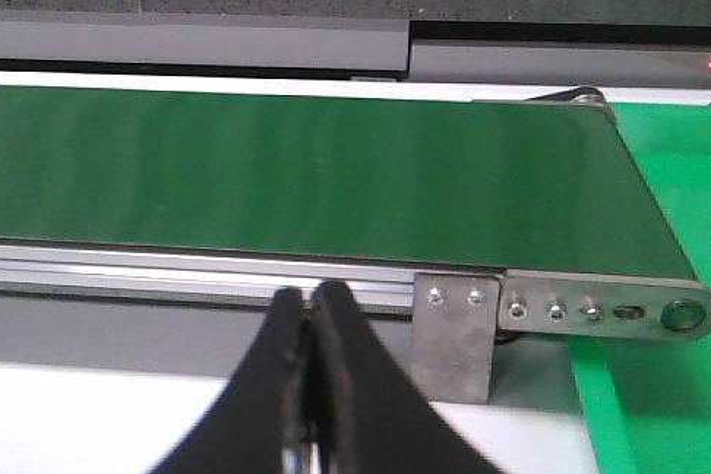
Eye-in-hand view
Query: Under 500 mm from my fingertips to the green tray at (682, 416)?
Result: Yes
